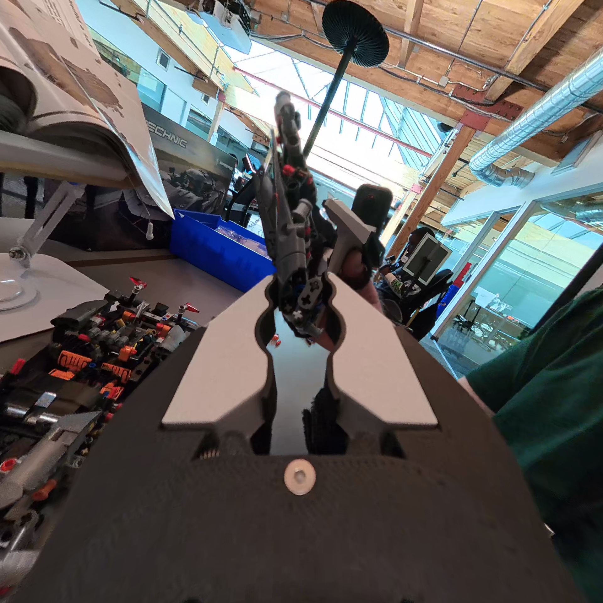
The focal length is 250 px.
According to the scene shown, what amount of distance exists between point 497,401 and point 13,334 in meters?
0.59

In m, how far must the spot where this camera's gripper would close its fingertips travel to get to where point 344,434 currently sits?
0.23

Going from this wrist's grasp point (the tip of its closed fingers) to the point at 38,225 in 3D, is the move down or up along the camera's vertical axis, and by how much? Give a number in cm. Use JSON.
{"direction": "up", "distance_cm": 7.9}

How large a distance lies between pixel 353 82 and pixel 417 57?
868 mm

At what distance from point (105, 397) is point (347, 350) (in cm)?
21.1

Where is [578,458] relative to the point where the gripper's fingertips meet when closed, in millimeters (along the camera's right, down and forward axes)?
(260, 163, 87)

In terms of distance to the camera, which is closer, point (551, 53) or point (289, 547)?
point (289, 547)

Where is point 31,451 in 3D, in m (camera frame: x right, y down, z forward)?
(-0.148, 0.082, 0.138)

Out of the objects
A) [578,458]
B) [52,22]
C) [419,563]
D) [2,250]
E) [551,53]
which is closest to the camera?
[419,563]

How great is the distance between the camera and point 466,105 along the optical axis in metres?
3.33

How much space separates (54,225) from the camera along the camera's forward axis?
1.034 ft

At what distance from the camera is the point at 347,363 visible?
0.258 feet

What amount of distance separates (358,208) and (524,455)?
0.34m

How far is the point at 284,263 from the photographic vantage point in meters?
0.12

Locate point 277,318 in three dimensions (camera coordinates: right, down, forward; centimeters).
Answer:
(-5.3, 3.7, 55.3)

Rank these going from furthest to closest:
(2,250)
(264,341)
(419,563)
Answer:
(2,250)
(264,341)
(419,563)

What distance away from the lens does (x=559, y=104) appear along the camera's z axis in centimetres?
210.8

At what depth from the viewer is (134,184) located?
341mm

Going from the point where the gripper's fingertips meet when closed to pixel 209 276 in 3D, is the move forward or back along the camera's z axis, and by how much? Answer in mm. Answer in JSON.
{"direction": "forward", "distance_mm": 435}

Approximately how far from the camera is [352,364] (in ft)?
0.26

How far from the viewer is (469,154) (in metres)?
4.37

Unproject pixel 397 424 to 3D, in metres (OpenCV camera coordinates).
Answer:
(0.024, 0.030, 0.062)

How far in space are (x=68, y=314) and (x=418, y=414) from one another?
12.24 inches

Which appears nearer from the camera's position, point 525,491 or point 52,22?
point 525,491

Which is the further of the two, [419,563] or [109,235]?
[109,235]

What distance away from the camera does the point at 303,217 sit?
123 mm

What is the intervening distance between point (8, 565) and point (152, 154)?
48.2 cm
